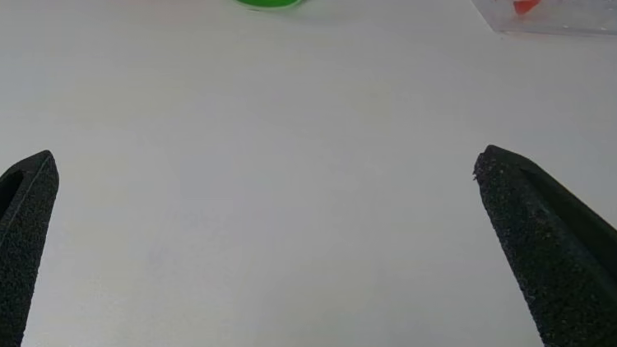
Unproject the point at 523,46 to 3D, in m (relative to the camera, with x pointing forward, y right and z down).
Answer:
(0.478, 0.177, -0.106)

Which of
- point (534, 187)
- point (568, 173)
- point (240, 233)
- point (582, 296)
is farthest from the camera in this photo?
point (568, 173)

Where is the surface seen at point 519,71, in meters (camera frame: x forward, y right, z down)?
(0.445, 0.162, -0.079)

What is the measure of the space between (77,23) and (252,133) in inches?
7.64

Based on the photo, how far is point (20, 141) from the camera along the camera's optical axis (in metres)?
0.305

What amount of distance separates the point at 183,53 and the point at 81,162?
0.456 ft

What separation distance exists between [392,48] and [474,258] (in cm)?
21.3

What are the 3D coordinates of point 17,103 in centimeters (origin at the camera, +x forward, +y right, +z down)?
(33.2, -19.5, -4.8)

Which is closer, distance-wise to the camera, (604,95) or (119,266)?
(119,266)

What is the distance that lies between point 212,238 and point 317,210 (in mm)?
63

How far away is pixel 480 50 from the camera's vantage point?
463mm

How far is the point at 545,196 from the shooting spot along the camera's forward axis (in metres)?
0.110

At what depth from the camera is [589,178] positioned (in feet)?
1.176

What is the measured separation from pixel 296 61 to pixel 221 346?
0.810 ft

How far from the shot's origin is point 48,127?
31.8 cm

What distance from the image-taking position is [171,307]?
0.241 m

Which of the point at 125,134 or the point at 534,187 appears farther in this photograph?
the point at 125,134

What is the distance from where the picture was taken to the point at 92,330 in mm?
225

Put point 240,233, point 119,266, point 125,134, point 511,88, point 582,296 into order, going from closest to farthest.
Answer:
1. point 582,296
2. point 119,266
3. point 240,233
4. point 125,134
5. point 511,88

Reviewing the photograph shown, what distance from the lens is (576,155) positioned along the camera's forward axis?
1.227 ft

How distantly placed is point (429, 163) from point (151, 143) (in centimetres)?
17.3

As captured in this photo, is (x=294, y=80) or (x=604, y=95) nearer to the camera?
(x=294, y=80)

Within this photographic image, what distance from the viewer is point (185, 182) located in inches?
11.87
